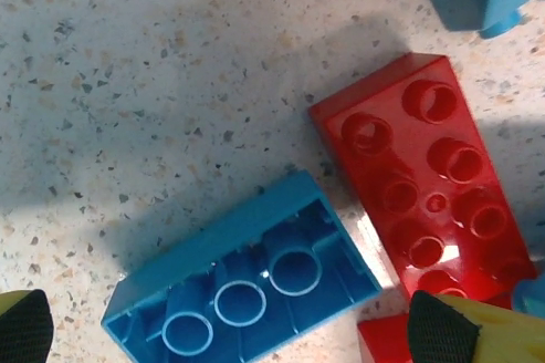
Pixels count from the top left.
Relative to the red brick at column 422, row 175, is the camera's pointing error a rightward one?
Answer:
no
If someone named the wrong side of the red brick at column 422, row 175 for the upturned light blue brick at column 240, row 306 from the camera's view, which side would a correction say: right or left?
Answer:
left
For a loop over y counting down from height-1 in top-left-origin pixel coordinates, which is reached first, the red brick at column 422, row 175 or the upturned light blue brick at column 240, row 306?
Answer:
the upturned light blue brick
